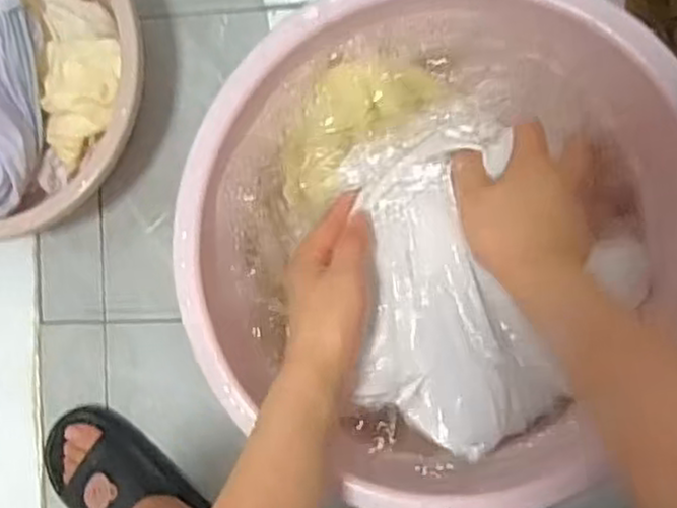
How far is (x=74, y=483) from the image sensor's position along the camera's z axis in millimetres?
703

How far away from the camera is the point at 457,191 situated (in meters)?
0.48

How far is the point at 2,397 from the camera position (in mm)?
772

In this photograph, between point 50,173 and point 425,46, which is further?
point 50,173

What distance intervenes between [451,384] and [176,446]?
38.3 centimetres

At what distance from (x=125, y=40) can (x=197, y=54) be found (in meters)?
0.12

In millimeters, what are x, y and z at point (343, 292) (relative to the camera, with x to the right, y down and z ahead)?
(2, 23, 425)

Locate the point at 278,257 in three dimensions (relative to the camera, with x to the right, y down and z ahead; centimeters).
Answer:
(-4.1, 0.4, 50.1)

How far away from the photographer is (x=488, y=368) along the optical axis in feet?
1.55

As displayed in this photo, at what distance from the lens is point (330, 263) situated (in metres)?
0.44

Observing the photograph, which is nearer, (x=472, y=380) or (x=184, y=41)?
(x=472, y=380)

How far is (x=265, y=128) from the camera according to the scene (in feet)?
1.60

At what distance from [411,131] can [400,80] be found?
0.105 ft

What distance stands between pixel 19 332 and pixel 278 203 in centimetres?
42.5

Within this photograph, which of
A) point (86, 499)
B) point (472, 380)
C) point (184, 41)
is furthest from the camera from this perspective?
point (184, 41)

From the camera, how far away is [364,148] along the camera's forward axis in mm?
497

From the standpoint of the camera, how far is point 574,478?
434mm

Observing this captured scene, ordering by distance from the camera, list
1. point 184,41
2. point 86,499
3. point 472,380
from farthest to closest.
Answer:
point 184,41
point 86,499
point 472,380

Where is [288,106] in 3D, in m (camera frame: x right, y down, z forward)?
(-0.032, -0.089, 0.486)

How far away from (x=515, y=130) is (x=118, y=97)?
1.196 ft

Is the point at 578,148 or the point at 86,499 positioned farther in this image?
the point at 86,499

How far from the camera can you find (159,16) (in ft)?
2.56
